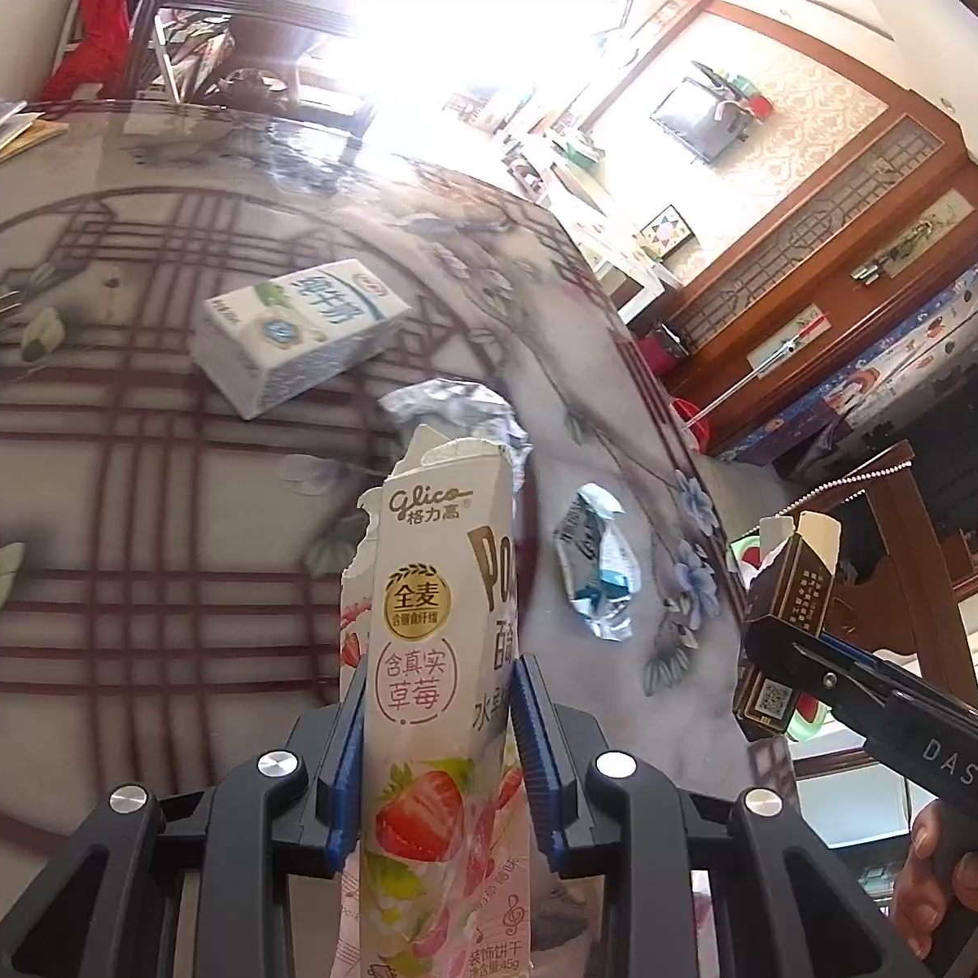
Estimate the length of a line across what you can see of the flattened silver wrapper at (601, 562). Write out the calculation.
Actual size ≈ 4.1 cm
Endpoints: (561, 574), (633, 554)
Size in pixels = √((633 - 561)² + (574 - 554)²) = 75 px
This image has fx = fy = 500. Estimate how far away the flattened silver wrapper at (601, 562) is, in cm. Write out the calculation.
Distance = focal length · actual size / size in pixels = 500 · 4.1 / 75 = 27.3 cm
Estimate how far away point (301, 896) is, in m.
0.149
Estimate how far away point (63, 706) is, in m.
0.134
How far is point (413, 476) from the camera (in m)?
0.098
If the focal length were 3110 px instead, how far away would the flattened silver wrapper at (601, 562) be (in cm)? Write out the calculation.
Distance = focal length · actual size / size in pixels = 3110 · 4.1 / 75 = 170.0 cm
